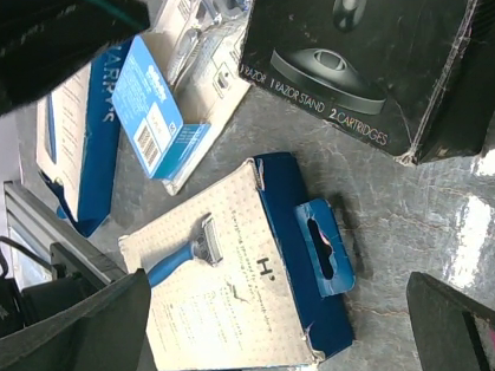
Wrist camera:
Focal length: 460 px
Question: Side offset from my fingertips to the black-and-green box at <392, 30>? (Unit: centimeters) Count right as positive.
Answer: 3.9

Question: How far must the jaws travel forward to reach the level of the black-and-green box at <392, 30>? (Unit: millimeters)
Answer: 69

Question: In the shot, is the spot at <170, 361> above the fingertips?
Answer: no

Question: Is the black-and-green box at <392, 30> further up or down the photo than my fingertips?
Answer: up

